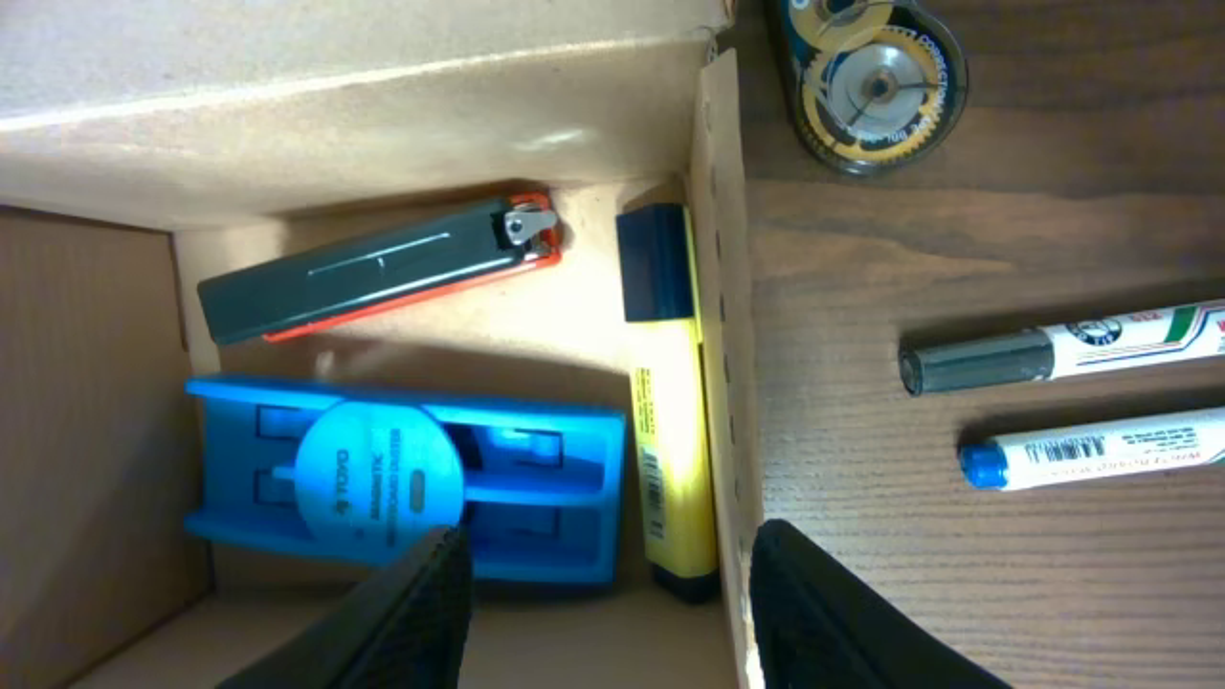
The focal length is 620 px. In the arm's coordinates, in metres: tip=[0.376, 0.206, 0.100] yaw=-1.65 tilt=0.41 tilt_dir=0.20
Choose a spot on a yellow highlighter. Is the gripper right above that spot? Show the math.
Yellow highlighter: pixel (653, 228)
Where the gripper would land: (644, 447)
Error right in the image ≈ 0.003 m
Error up in the image ≈ 0.065 m
Image right, in the arm's axes = (cos(yaw), sin(yaw)) = (cos(-1.65), sin(-1.65)) = (-0.079, -0.997)
Image up, in the arm's axes = (-sin(yaw), cos(yaw)) = (0.997, -0.079)
Move = error right · image right + error up · image up = 0.003 · (-0.079, -0.997) + 0.065 · (0.997, -0.079) = (0.065, -0.008) m
Goal = tip + move = (0.376, 0.206) + (0.065, -0.008) = (0.441, 0.198) m
Length of the move = √(0.065² + (-0.008)²) = 0.065 m
Lined up (within 0.02 m)? 0.065 ≥ 0.02, so no
